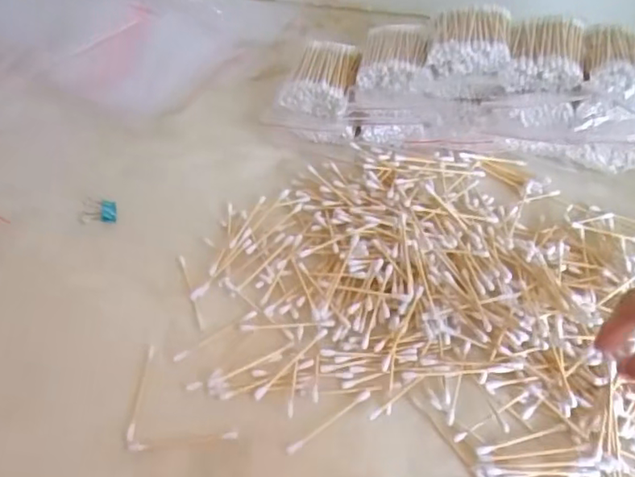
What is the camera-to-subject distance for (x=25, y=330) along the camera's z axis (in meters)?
0.416

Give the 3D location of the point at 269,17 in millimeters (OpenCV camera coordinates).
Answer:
(-54, -248, 662)

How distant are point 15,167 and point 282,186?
23.4 centimetres

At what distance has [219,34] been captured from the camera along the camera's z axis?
0.630m

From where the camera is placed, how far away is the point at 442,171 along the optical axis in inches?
20.42

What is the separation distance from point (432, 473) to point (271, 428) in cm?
10.5

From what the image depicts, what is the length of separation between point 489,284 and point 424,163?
0.138 metres

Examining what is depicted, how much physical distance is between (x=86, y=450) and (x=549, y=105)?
0.420 meters

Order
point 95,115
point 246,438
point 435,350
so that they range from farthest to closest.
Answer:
point 95,115, point 435,350, point 246,438

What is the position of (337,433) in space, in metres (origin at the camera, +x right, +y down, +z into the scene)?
(0.013, 0.126, 0.380)

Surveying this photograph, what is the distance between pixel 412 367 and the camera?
406 millimetres

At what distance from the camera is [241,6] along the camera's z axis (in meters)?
0.666

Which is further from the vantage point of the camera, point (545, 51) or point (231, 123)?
point (231, 123)

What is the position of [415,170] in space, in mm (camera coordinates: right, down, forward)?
(85, -59, 515)

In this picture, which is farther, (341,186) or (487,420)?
(341,186)

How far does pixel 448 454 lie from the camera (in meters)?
0.374

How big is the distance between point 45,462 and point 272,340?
0.161 metres

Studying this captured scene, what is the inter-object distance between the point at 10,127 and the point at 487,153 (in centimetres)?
43.9

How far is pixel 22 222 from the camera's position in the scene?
1.571 ft

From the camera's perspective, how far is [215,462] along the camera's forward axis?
36.9cm

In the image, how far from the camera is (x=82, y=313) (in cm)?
42.9

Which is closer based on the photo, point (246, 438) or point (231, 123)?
point (246, 438)

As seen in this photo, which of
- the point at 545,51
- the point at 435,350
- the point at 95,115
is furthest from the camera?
the point at 95,115
